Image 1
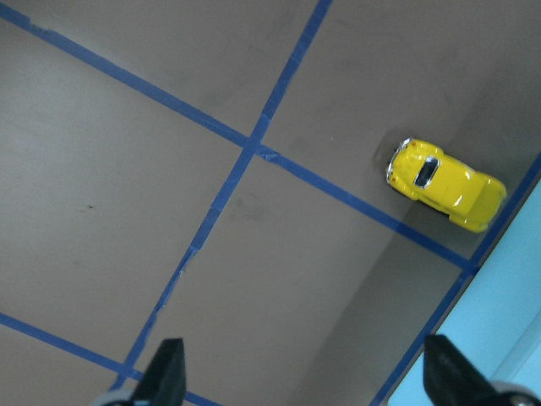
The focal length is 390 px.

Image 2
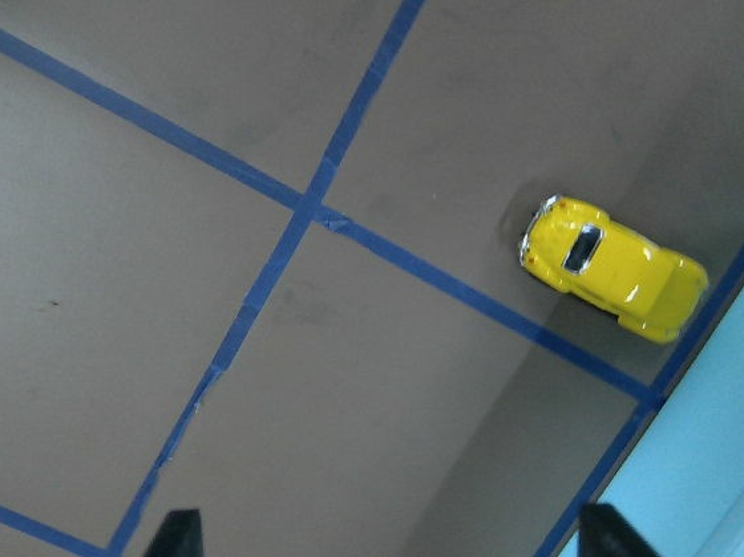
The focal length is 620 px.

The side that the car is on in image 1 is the right.
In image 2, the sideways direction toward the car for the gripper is right.
